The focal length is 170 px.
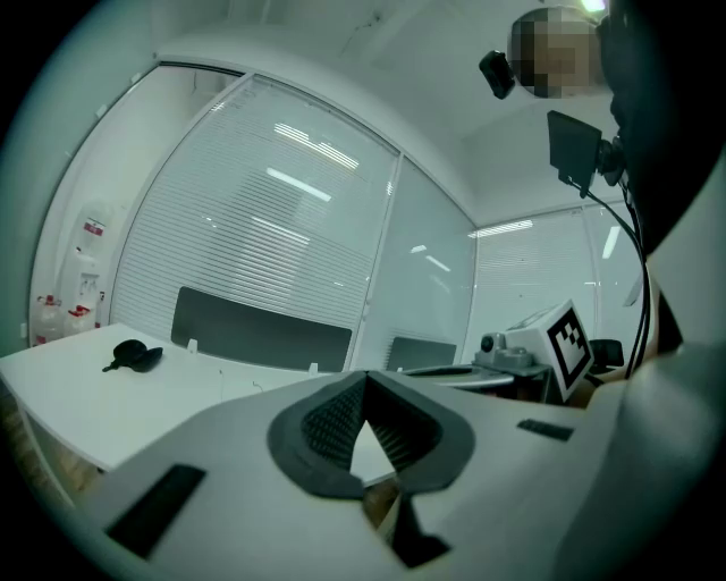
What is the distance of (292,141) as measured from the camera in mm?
698

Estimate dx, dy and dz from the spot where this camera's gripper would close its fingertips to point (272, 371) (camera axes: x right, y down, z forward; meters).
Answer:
(-0.388, 0.289, 0.515)

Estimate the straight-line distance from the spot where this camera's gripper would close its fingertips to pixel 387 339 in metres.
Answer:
0.940

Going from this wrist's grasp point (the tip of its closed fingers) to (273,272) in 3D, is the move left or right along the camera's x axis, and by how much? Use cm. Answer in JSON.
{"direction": "left", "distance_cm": 40.1}

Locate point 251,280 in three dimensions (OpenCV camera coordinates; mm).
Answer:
(-475, -38, 645)

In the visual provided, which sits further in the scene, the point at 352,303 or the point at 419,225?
the point at 419,225

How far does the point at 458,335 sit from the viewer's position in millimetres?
1453

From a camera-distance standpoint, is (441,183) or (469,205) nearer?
(441,183)

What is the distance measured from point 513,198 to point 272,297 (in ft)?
7.610

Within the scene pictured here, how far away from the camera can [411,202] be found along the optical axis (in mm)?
1141

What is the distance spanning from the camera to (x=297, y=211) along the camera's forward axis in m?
0.742

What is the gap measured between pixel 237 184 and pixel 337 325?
0.818m

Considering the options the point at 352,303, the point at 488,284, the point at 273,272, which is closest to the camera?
the point at 273,272

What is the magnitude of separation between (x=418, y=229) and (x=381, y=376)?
4.049 ft

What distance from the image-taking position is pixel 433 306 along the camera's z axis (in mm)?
1243

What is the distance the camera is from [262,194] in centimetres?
65.1

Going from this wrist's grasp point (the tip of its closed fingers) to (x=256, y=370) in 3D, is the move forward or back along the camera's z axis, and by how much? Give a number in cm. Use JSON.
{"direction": "forward", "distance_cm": 47.1}

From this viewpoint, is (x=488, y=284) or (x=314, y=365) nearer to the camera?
(x=314, y=365)

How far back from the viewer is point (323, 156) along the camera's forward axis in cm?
80.0

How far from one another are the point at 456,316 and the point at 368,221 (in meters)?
1.131

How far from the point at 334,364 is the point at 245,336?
0.423 metres

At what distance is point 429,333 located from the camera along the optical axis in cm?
121.4

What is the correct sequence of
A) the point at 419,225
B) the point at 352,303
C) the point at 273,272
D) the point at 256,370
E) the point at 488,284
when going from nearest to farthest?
the point at 256,370
the point at 273,272
the point at 352,303
the point at 419,225
the point at 488,284

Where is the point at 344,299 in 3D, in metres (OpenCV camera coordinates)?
(-0.100, 0.047, 0.867)

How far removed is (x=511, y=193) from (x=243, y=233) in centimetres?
237.0

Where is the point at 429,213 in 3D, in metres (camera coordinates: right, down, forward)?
(0.522, -0.606, 1.250)

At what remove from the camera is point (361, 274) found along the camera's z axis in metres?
0.920
